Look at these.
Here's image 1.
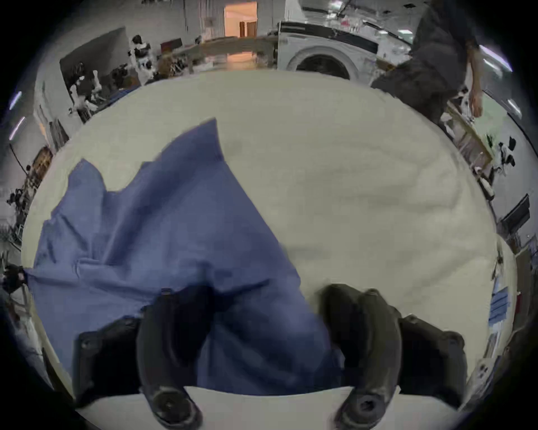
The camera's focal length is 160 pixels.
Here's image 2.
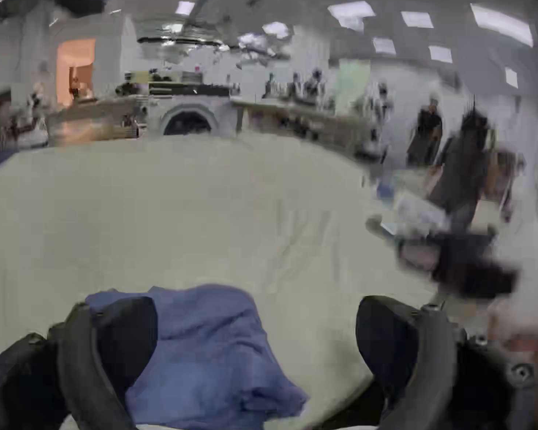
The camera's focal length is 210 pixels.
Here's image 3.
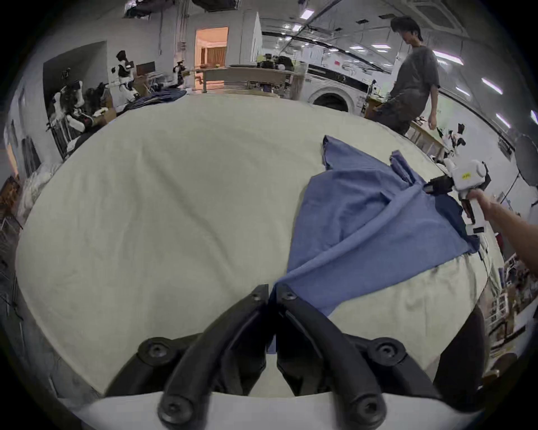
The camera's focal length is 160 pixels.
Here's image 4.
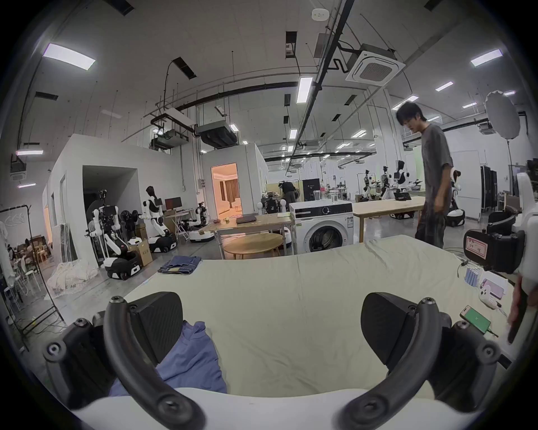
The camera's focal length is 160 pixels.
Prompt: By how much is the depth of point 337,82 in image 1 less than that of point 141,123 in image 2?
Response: 81.8cm

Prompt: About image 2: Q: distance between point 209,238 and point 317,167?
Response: 76.4cm

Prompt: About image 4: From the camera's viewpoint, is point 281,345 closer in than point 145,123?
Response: yes

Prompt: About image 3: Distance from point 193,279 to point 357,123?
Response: 86.5cm

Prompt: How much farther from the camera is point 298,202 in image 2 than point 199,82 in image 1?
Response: 24.1cm

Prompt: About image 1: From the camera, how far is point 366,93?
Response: 33.3cm

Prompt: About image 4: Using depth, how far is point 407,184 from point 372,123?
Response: 395.9cm

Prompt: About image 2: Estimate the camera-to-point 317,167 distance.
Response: 98.8cm

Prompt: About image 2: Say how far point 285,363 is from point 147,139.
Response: 98.5cm

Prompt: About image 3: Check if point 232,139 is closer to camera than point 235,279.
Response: no

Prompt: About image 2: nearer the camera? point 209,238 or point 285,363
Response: point 285,363

